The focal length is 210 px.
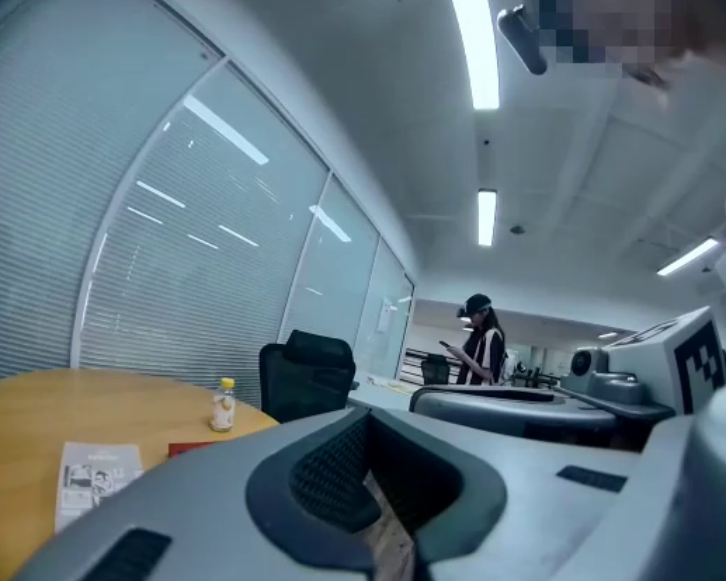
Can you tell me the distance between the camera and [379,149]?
2305 millimetres

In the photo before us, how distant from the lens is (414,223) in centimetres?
367.1

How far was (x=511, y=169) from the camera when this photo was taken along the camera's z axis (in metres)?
2.276

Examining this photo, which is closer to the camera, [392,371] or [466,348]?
[466,348]

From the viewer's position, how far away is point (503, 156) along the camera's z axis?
2.166m

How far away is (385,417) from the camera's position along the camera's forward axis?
0.090 m

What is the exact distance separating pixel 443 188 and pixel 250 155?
266.8 cm

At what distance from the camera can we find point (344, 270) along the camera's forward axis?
200.2cm

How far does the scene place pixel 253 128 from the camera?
1000 mm

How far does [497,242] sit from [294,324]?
408.4cm

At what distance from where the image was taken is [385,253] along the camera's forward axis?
277.4 centimetres

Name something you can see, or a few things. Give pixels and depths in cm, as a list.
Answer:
- person (483, 347): 135.7 cm

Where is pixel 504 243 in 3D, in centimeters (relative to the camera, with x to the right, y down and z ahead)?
(279.9, -97.4, 372.1)

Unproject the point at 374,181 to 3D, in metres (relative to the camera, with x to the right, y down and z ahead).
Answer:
(0.123, -1.231, 2.270)

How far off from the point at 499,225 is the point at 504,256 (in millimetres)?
762

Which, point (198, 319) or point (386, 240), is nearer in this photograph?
point (198, 319)

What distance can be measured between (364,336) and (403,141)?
8.007 ft

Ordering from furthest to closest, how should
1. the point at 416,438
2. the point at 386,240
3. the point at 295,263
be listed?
1. the point at 386,240
2. the point at 295,263
3. the point at 416,438
